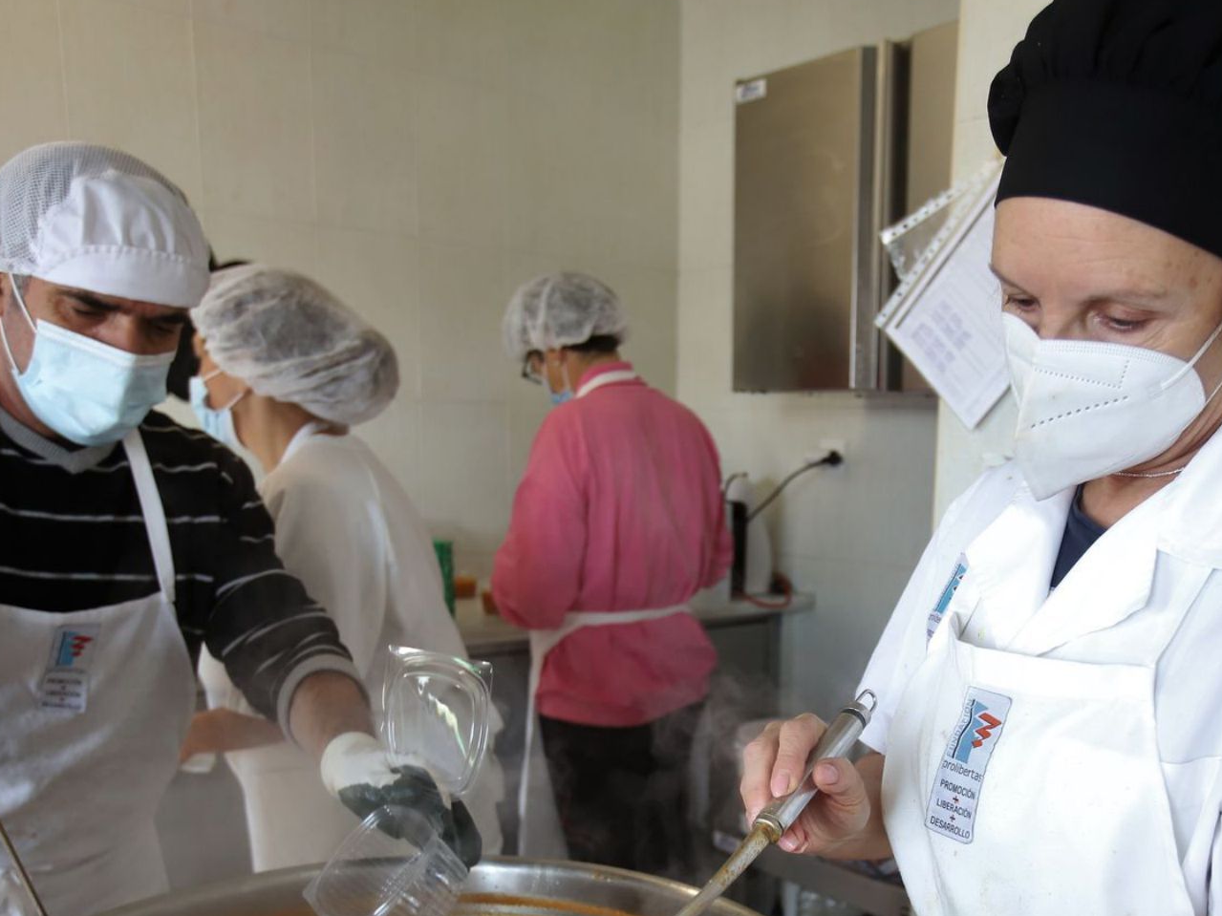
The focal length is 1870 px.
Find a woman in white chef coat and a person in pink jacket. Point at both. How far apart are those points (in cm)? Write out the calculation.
Woman in white chef coat: at (321, 527), depth ≈ 215.2 cm
Person in pink jacket: at (611, 575), depth ≈ 282.3 cm
Offset in the image plane ≈ 34.4 cm
Depth offset = 282.3 − 215.2 = 67.1 cm
Total distance = √(offset in the image plane² + depth offset²) = √(34.4² + 67.1²) = 75.4 cm
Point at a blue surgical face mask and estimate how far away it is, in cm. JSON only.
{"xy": [86, 382], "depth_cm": 151.3}
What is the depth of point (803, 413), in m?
3.610
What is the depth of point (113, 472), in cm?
160.8
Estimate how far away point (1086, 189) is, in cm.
110.3
